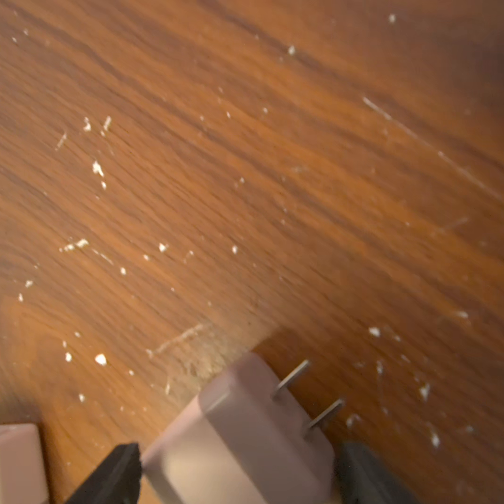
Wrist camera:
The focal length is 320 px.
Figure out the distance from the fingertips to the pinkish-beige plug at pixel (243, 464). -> The gap is 1.7 cm.
